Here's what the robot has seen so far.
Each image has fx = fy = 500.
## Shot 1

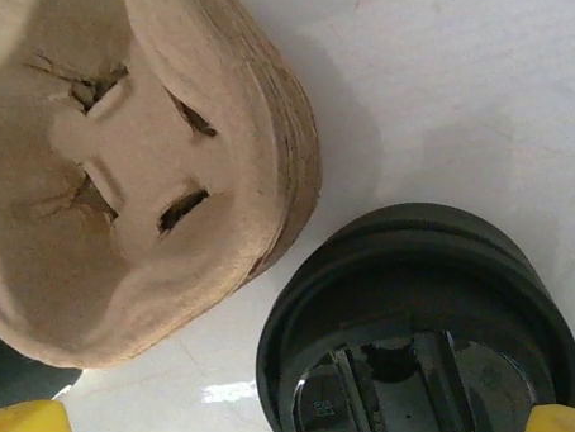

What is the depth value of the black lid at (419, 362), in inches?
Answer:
4.7
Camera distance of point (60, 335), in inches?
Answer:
5.4
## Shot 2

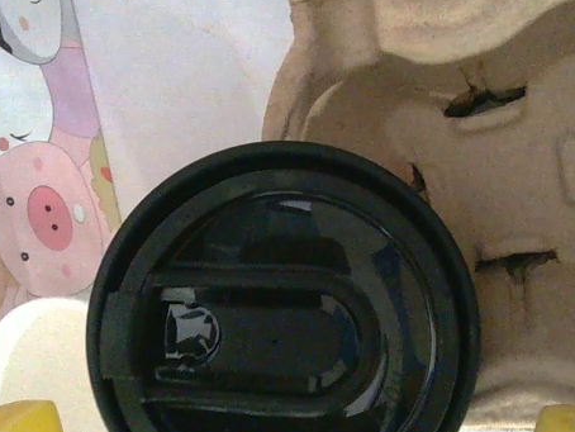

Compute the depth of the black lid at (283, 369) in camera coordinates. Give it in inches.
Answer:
4.0
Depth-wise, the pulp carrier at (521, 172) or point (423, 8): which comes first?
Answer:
point (423, 8)
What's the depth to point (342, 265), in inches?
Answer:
4.1
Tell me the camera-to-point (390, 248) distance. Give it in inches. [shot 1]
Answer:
5.2
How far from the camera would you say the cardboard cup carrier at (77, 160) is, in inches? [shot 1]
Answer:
6.7
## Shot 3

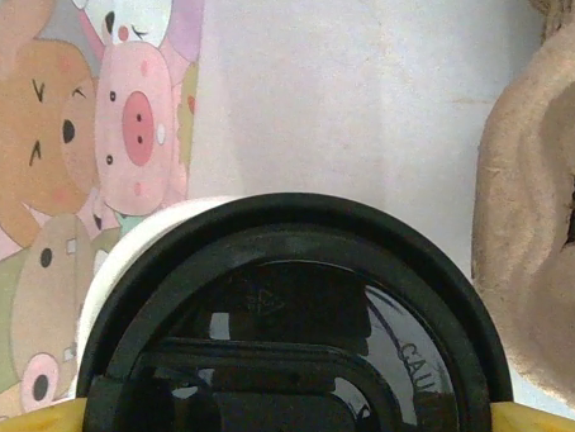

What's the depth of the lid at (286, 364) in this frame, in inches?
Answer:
3.3
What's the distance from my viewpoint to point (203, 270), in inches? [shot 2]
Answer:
4.2
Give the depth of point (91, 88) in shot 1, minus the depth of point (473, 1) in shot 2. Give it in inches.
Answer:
2.5
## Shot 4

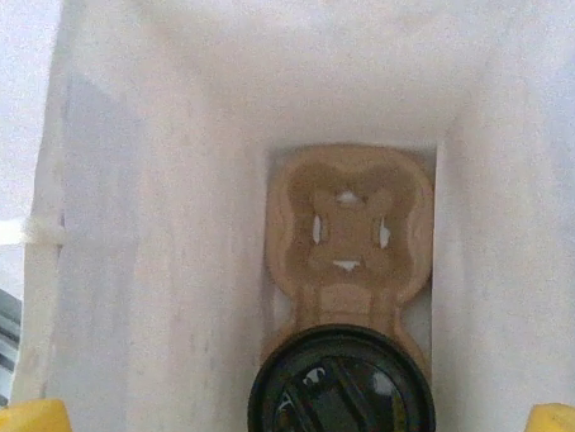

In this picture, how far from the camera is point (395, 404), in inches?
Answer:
8.5
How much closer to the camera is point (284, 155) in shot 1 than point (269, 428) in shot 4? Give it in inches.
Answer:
4.3
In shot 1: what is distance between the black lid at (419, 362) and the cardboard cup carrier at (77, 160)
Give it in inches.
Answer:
5.0
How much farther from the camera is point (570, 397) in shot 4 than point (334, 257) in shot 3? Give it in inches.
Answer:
1.9
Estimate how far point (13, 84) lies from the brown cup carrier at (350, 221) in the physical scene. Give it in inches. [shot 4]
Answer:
12.3
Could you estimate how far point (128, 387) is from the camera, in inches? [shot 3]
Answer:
3.3
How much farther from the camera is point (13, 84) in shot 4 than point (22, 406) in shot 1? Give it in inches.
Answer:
13.4
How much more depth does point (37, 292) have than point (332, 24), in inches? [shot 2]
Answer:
3.6
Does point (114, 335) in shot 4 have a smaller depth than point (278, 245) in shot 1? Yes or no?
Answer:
No.
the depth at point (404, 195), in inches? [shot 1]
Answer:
7.1
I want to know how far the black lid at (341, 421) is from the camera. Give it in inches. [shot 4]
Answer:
8.6
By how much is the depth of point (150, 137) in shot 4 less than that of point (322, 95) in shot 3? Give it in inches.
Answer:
1.8
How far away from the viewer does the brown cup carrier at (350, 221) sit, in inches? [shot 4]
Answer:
12.6
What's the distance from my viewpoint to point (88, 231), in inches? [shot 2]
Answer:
9.3
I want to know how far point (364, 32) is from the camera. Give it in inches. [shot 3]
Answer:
8.4
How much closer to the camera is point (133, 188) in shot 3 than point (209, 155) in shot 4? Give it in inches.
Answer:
1.2
